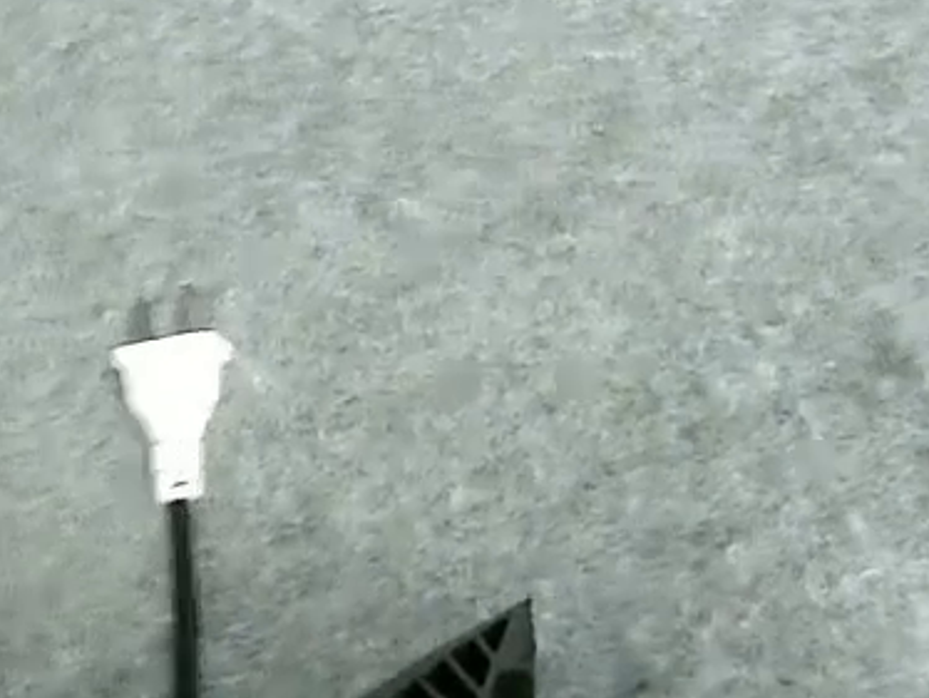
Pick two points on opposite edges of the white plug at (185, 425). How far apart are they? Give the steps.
True size ≈ 3.9 cm
Endpoints: (168, 335), (200, 496)
Apparent size = √((200 − 168)² + (496 − 335)²) = 164 px
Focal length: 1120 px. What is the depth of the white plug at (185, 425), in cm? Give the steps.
Depth = focal length × true size ÷ apparent size = 1120 × 3.9 ÷ 164 = 26.6 cm
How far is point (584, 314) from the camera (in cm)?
26.1
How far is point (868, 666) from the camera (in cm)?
22.5
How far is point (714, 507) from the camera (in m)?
0.240
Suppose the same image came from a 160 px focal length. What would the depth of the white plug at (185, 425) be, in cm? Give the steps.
Depth = focal length × true size ÷ apparent size = 160 × 3.9 ÷ 164 = 3.8 cm
